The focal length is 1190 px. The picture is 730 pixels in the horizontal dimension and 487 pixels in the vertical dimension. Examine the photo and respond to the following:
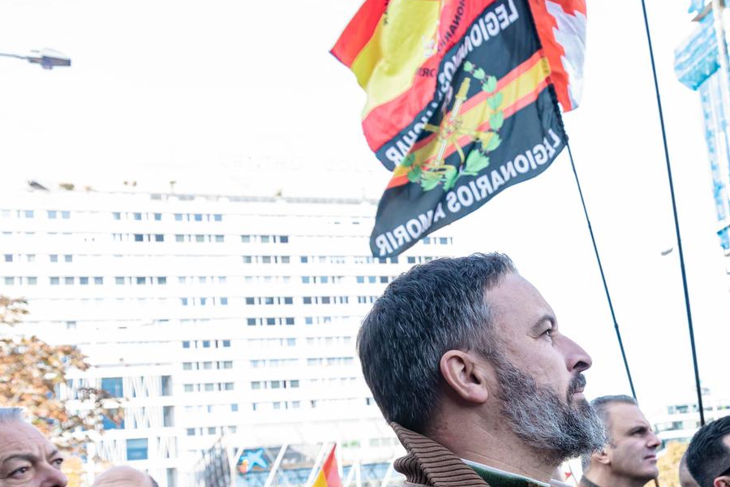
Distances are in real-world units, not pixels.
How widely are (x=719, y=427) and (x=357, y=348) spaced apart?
2416 mm

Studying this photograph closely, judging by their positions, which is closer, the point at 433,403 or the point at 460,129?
the point at 433,403

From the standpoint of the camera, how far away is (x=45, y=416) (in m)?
20.7

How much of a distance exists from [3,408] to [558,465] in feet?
5.46

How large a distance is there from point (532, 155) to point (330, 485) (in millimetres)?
8338

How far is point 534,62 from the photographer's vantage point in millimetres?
6144

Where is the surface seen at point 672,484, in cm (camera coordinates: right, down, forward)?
(1739, 1363, 6573)

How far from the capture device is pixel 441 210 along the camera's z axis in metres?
6.51

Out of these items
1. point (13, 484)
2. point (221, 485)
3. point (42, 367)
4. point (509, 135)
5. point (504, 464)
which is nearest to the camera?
point (504, 464)

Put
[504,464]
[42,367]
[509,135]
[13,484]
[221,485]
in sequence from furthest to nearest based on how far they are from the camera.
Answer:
[221,485], [42,367], [509,135], [13,484], [504,464]

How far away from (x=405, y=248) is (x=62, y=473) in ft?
12.2

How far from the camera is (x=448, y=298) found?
2.75 meters

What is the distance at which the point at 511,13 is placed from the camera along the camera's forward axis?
6335mm

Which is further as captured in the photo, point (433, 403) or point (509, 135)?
point (509, 135)

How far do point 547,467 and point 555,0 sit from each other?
13.8ft

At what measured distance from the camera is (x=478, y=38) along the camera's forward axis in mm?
6512

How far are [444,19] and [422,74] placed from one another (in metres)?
0.39

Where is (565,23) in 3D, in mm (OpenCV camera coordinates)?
(1077, -1179, 6343)

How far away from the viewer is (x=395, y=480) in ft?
251

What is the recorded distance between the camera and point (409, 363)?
270 centimetres

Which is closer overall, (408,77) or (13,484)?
(13,484)

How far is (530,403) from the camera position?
262 centimetres

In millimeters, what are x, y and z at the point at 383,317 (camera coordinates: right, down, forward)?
(46, 174, 2815)
